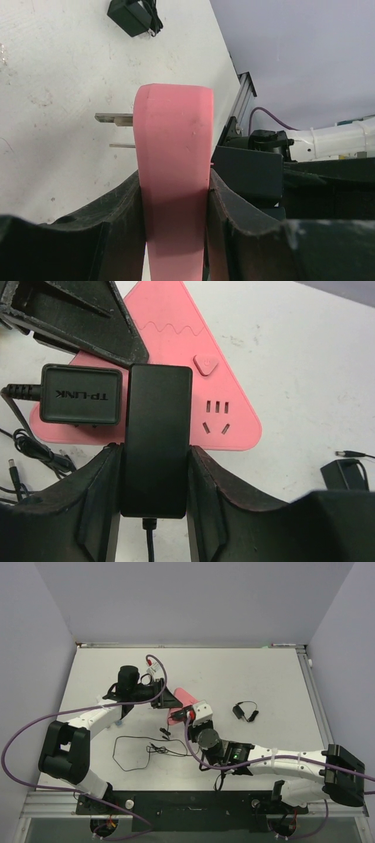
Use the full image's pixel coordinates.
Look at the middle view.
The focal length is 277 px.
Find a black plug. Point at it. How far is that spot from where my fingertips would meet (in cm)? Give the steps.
Where the fingertips would meet: at (153, 449), depth ≈ 14.9 cm
Black plug: at (157, 428), depth ≈ 12.4 cm
Ahead = object depth - fingertip depth = 12.4 - 14.9 = -2.5 cm
Right of the fingertips ≈ 0.2 cm
Down from the fingertips ≈ -1.2 cm
Straight-line distance = sqrt(ahead^2 + right^2 + down^2) = sqrt((-2.5)^2 + 0.2^2 + (-1.2)^2) = 2.8 cm
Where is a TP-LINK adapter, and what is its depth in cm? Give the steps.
Pixel: (81, 394)
Edge pixels: (59, 422), (64, 365)
Size in pixels = sqrt((64 - 59)^2 + (422 - 365)^2) = 57 px
Real size ≈ 2.5 cm
Distance from the camera = focal length * real size / size in pixels = 277 * 2.5 / 57 = 12.1 cm
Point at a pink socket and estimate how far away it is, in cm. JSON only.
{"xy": [223, 390], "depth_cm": 18.2}
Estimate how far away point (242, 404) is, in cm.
18.4
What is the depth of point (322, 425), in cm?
37.8
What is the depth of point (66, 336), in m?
0.152
